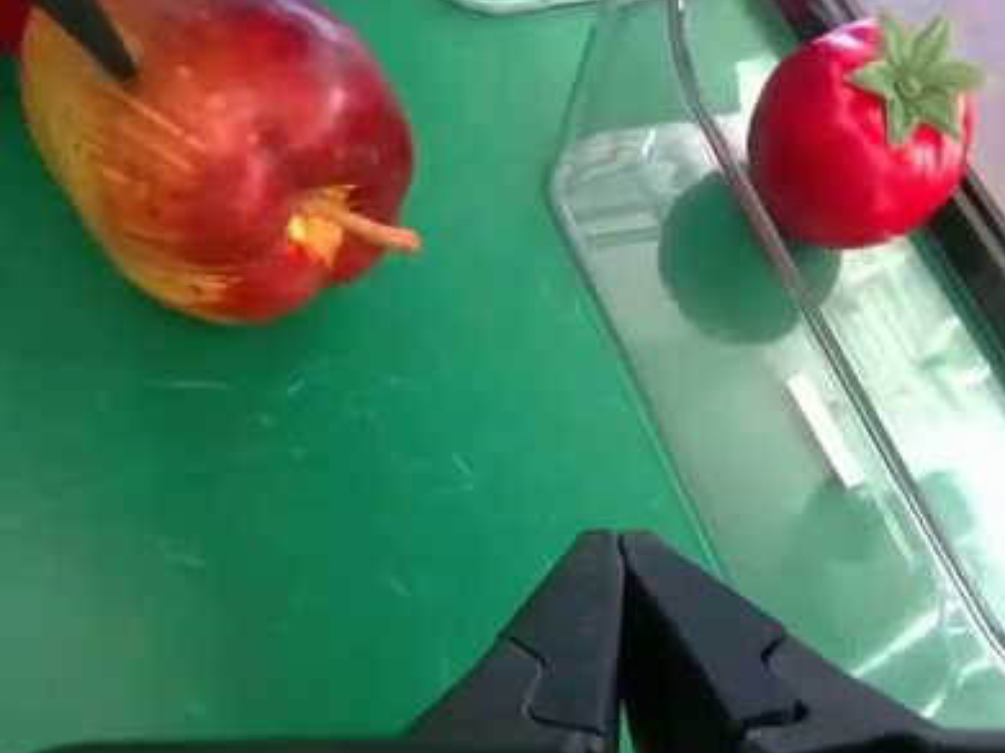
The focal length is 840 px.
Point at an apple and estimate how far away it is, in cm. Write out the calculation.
Position in the image: (235, 160)
Edge pixels: (70, 196), (368, 50)
Span in the image = √((368 − 70)² + (196 − 50)²) = 332 px
Real span ≈ 6.8 cm
Depth = focal length × real span ÷ span in the image = 840 × 6.8 ÷ 332 = 17.2 cm
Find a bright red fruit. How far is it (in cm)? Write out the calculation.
Position in the image: (862, 122)
Edge pixels: (821, 37), (917, 227)
Span in the image = √((917 − 821)² + (227 − 37)²) = 213 px
Real span ≈ 6.3 cm
Depth = focal length × real span ÷ span in the image = 840 × 6.3 ÷ 213 = 24.8 cm
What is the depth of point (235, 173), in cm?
16.0
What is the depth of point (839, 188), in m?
0.246
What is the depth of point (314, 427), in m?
0.211
